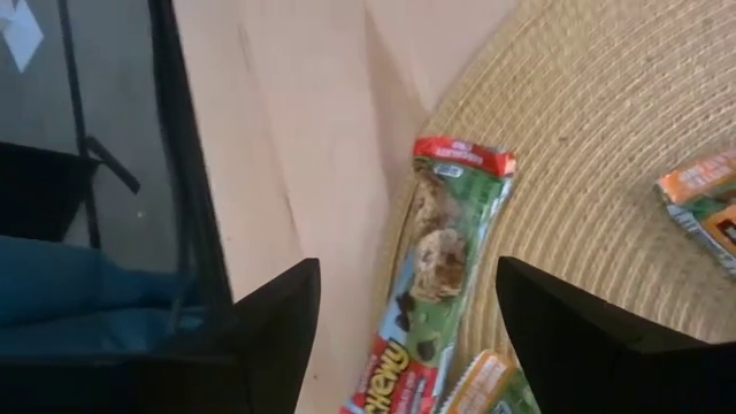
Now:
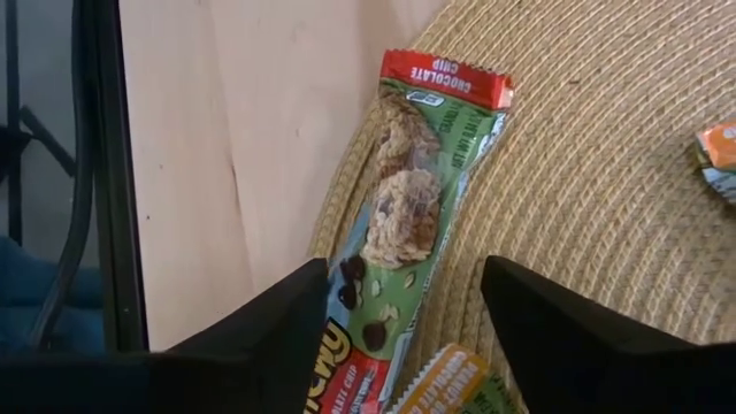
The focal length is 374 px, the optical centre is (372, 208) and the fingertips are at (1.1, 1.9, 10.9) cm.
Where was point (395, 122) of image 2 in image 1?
[427, 192]
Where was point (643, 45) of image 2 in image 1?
[614, 106]
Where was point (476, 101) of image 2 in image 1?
[488, 170]
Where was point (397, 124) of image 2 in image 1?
[429, 194]
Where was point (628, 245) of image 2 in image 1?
[616, 265]
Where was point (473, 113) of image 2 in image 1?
[485, 180]
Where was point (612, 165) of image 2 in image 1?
[598, 203]
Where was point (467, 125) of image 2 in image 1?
[481, 193]
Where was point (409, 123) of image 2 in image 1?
[438, 193]
